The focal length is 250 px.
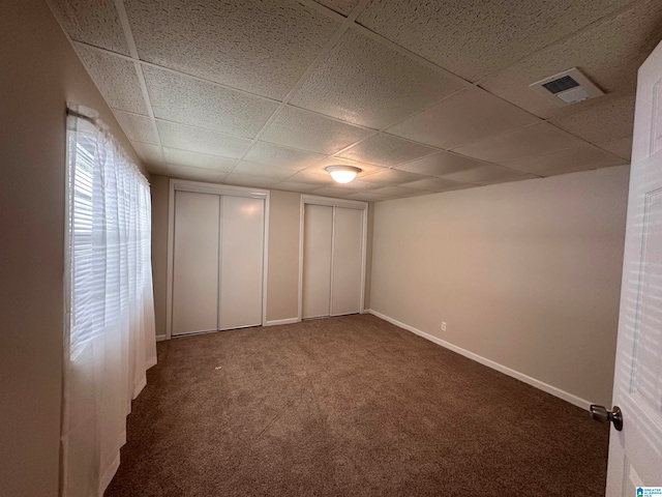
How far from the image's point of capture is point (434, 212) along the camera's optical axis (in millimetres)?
3877

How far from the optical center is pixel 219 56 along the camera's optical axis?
1.07m

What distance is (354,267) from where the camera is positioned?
5.11m

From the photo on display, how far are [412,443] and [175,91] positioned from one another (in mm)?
2769

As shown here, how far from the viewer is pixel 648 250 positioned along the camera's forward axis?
2.34 ft

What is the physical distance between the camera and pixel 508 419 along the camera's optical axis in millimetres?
2172

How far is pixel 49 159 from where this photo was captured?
3.16 ft

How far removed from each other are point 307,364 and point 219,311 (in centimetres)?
182

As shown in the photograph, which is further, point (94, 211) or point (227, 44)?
point (94, 211)

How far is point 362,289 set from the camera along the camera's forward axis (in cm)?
516

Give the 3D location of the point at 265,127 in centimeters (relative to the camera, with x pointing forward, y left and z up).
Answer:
(177, 46, 85)

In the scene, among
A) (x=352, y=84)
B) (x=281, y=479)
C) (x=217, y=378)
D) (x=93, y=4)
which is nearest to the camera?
(x=93, y=4)

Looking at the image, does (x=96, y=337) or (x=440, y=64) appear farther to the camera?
(x=96, y=337)

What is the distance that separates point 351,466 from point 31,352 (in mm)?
1787

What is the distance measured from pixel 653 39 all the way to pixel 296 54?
129 centimetres

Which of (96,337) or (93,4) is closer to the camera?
(93,4)

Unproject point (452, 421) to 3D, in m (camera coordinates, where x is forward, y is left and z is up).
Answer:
(2.12, -1.02, -1.46)

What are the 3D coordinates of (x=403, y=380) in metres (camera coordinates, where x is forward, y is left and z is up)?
(2.74, -0.79, -1.43)

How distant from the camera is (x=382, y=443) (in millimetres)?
1876

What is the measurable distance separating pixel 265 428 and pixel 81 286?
5.27ft

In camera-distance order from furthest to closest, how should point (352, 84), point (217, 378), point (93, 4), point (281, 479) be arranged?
point (217, 378), point (281, 479), point (352, 84), point (93, 4)

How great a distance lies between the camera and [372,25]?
899 millimetres

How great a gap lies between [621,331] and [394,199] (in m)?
3.99
